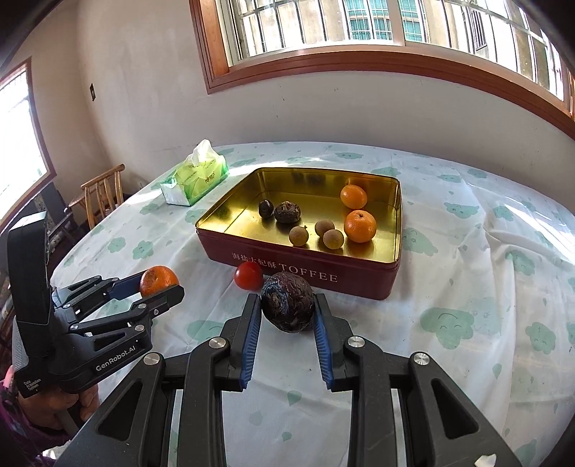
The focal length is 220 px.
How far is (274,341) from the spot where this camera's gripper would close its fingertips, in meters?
0.08

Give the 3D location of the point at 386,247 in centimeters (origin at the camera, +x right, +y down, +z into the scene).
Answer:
(12.3, 0.4, 25.2)

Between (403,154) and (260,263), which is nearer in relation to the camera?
(260,263)

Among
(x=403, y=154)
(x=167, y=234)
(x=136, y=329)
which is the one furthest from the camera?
(x=403, y=154)

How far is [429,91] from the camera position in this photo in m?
0.40

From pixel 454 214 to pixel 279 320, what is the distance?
335 mm

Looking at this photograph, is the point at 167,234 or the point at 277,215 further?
the point at 167,234

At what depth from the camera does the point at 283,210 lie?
0.30 m

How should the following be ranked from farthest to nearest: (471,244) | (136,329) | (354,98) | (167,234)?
1. (354,98)
2. (167,234)
3. (471,244)
4. (136,329)

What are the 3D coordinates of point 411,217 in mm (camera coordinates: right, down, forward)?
(182, -39, 284)

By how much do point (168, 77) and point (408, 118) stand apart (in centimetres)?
112.9

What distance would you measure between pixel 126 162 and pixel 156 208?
1851mm

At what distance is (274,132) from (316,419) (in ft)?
2.78

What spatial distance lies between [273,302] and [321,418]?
108mm

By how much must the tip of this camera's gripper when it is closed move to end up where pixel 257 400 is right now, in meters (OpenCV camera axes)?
(-0.024, 0.090, 0.017)

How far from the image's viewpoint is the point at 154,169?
1.40 metres

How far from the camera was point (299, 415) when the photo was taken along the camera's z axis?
0.434 ft

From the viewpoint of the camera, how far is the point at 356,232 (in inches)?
9.82

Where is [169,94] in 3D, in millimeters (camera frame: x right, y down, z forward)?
(-625, -802, 857)

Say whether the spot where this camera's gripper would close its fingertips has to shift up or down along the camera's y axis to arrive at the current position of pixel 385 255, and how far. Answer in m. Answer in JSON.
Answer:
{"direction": "up", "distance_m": 0.024}

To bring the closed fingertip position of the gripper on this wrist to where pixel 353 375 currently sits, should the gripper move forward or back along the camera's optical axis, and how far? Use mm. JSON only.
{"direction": "back", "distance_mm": 68}

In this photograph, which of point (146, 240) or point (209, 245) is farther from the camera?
point (146, 240)

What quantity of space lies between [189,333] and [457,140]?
75.3cm

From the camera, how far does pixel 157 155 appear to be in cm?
126.1

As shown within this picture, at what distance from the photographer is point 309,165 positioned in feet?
1.52

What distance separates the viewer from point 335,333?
8.1 centimetres

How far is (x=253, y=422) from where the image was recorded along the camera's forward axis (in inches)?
5.16
